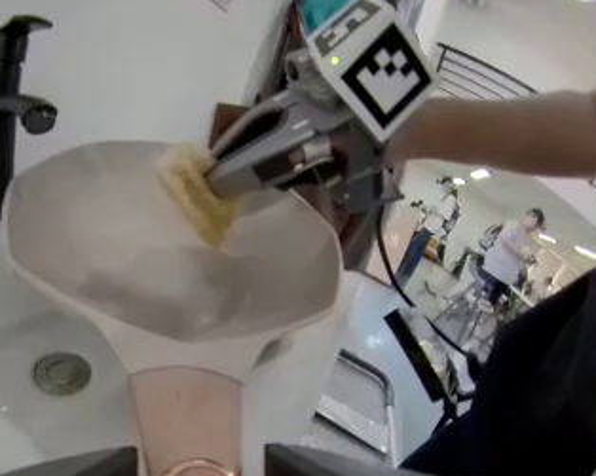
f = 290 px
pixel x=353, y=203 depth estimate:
274 millimetres
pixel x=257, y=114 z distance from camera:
262 millimetres
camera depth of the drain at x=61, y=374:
191 millimetres
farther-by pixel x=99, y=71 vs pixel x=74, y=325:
86 millimetres
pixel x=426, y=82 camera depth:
199 millimetres
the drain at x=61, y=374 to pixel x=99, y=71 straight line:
416 millimetres
